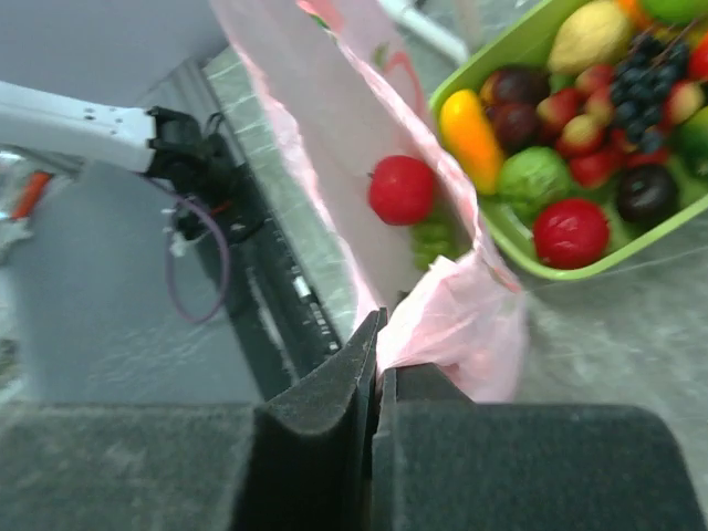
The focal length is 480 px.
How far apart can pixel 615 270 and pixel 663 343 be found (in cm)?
8.4

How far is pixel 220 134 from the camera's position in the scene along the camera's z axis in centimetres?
78.7

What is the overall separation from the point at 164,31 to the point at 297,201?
1.330ft

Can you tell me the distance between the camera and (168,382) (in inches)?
27.11

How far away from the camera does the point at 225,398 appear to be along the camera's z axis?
638 mm

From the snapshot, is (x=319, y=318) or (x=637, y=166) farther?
(x=319, y=318)

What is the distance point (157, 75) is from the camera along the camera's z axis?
0.883 meters

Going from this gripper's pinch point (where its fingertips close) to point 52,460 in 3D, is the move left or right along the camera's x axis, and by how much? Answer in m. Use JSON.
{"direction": "left", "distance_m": 0.030}

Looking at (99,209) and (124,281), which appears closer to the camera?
(124,281)

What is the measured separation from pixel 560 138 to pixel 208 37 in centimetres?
65.7

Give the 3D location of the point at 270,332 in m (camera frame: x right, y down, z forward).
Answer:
(-0.106, 0.086, 0.634)

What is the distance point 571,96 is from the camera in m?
0.475

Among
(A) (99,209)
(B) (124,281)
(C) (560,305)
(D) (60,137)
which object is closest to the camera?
(C) (560,305)

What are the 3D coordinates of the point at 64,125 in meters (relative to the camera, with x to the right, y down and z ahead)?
(-0.313, -0.153, 0.555)

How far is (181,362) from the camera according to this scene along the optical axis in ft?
2.257

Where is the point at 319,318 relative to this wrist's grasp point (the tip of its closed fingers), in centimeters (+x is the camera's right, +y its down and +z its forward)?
(-5.3, 4.8, 46.4)

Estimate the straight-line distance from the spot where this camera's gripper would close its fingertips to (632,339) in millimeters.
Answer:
400

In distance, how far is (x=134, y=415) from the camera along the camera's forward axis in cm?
3.5

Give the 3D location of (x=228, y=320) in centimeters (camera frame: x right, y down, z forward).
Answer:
(-16.7, 7.4, 67.1)

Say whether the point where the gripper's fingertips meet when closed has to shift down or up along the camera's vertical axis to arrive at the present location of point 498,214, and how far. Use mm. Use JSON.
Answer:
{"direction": "up", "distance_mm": 77}

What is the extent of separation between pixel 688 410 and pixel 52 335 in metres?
0.893

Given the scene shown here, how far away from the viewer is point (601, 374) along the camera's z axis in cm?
45.0

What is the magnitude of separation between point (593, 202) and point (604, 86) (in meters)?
0.117

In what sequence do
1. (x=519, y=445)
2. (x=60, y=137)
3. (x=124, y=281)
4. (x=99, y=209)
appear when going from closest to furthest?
(x=519, y=445), (x=60, y=137), (x=124, y=281), (x=99, y=209)

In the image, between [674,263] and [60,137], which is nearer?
[674,263]

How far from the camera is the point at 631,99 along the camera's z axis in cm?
40.9

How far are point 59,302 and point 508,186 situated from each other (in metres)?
0.748
